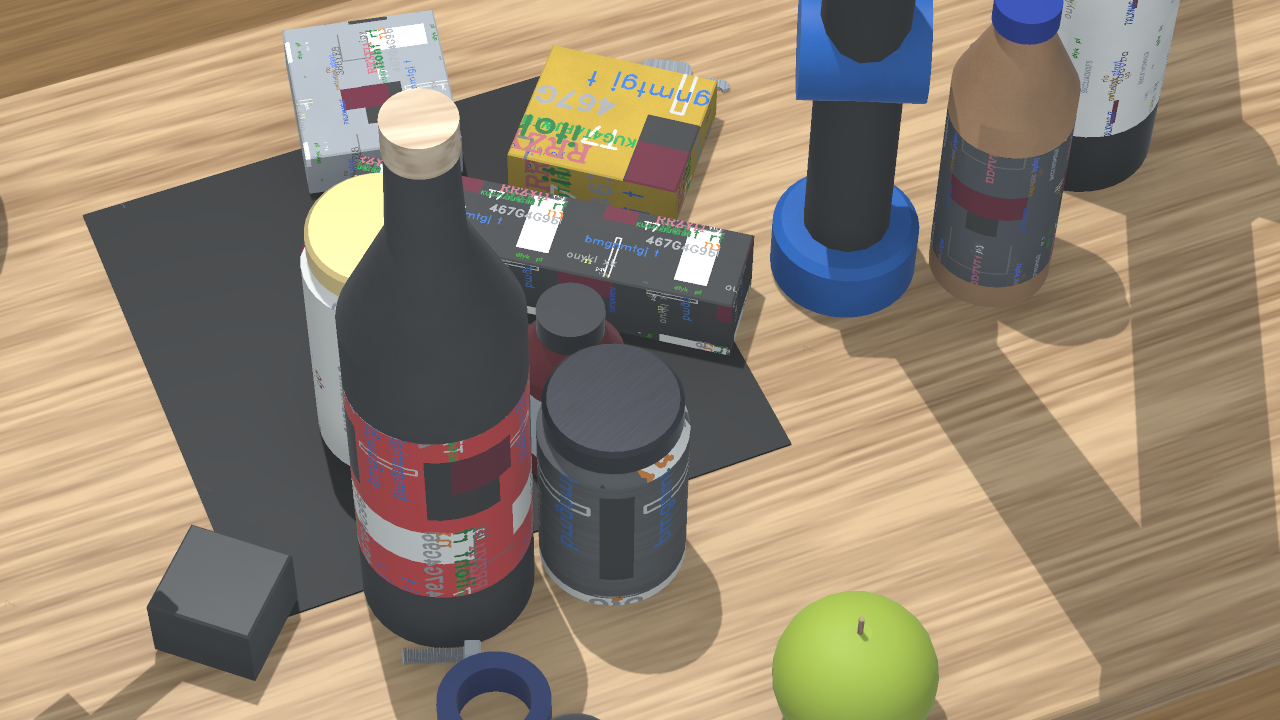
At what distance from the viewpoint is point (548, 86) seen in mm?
1556

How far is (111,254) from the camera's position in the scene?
59.92 inches

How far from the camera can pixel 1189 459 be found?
4.780ft

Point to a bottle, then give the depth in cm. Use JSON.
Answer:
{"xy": [1005, 157], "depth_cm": 142.6}

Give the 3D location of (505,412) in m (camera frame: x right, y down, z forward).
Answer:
(-0.054, 0.021, 1.276)

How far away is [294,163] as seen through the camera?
1558mm

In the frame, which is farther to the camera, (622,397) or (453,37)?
(453,37)

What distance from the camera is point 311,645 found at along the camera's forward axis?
139.1 centimetres

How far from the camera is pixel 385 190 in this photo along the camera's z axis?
119.7cm

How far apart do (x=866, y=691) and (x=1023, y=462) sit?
18.6cm

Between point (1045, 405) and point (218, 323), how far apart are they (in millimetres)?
387

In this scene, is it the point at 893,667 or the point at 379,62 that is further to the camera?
the point at 379,62

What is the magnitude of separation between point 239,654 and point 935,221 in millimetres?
387

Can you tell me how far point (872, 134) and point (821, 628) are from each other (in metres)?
0.23

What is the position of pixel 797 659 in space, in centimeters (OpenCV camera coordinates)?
(6.5, 12.4, 132.5)

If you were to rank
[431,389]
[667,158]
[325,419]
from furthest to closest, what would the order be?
[667,158] > [325,419] > [431,389]

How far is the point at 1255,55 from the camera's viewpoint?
1.61m

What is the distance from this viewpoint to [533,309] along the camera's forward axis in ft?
4.92
